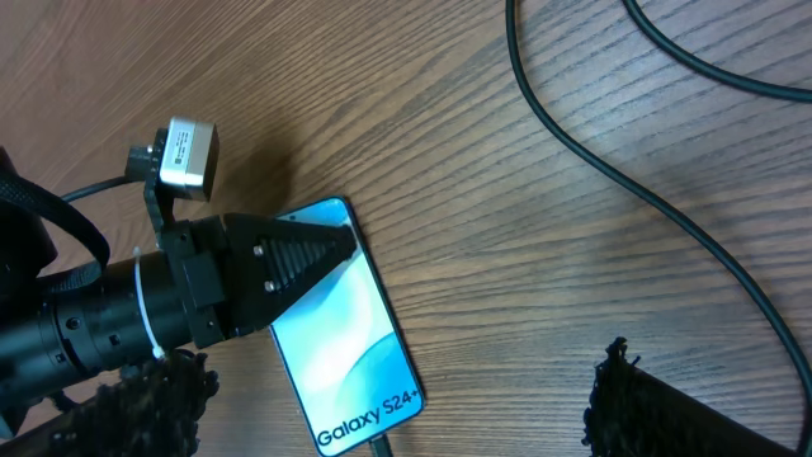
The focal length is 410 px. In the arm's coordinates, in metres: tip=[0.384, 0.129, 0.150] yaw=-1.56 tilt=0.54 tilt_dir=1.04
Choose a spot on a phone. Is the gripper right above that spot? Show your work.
Phone: at (336, 335)
Where the gripper would land: (532, 249)
Error right in the image ≈ -0.120 m
Error up in the image ≈ -0.067 m
Image right, in the arm's axes = (cos(yaw), sin(yaw)) = (cos(-1.56), sin(-1.56)) = (0.011, -1.000)
Image up, in the arm's axes = (-sin(yaw), cos(yaw)) = (1.000, 0.011)
Move = error right × image right + error up × image up = -0.120 × (0.011, -1.000) + (-0.067) × (1.000, 0.011) = (-0.068, 0.119) m
Target = tip + move = (0.384, 0.129) + (-0.068, 0.119) = (0.316, 0.248) m
Distance to move = √((-0.068)² + 0.119²) = 0.137 m
Lined up (within 0.02 m)? 0.137 ≥ 0.02, so no
